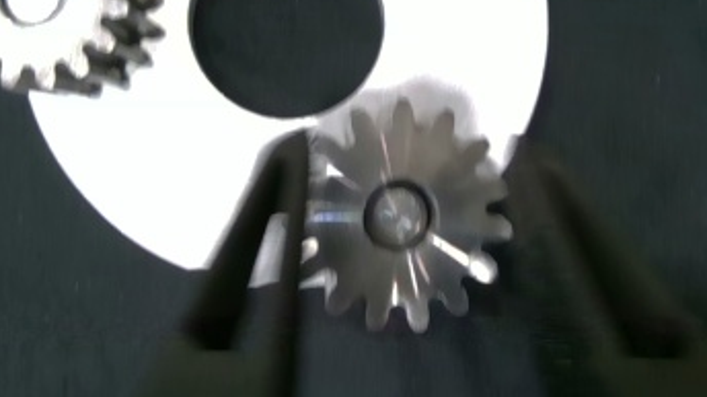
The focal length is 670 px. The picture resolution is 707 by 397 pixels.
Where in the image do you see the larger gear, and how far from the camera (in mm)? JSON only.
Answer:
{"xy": [403, 217], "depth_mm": 126}

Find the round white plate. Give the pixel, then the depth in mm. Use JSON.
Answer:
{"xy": [151, 186], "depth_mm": 170}

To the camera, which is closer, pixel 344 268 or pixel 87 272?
pixel 344 268

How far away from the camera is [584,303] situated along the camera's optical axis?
3.45 inches

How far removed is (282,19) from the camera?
0.175 metres

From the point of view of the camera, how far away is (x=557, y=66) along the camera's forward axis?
0.594ft

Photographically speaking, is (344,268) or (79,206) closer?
(344,268)

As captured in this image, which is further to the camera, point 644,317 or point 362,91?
point 362,91

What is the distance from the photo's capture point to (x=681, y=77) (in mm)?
184

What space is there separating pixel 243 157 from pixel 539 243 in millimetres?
90

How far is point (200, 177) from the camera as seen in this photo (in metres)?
0.170

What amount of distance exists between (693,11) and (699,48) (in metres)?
0.010

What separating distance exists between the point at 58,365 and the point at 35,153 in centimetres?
5.6

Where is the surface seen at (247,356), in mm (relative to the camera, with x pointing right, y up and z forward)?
(-12, -18, 77)

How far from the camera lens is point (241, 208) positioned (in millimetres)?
105

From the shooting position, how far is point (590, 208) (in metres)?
0.102

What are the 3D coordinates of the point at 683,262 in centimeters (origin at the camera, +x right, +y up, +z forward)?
(9.3, -1.8, 18.9)

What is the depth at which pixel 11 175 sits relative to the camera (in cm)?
17.3
